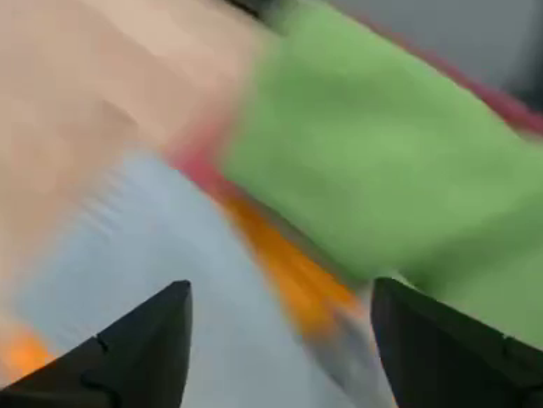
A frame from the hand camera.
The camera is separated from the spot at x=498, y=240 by 17 cm.
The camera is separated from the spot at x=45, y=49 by 39 cm.
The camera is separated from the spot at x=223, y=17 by 34 cm.
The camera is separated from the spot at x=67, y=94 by 37 cm.
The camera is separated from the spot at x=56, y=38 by 39 cm.
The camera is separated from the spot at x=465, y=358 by 7 cm.
